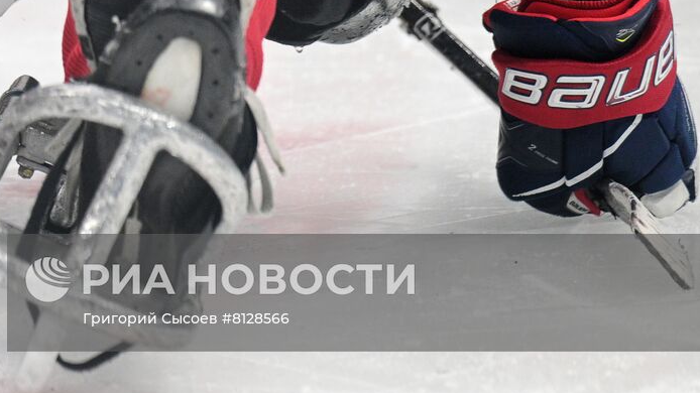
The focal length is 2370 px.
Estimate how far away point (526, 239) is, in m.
2.244
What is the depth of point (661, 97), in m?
2.223
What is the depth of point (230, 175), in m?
1.678
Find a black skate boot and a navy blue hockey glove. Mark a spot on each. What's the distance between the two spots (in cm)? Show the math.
Black skate boot: at (172, 79), depth ≈ 168.0 cm
Navy blue hockey glove: at (590, 102), depth ≈ 219.1 cm
Difference in the image plane ≈ 42.5 cm
Depth difference = 219.1 - 168.0 = 51.1 cm
Straight-line distance = √(difference in the image plane² + depth difference²) = √(42.5² + 51.1²) = 66.5 cm
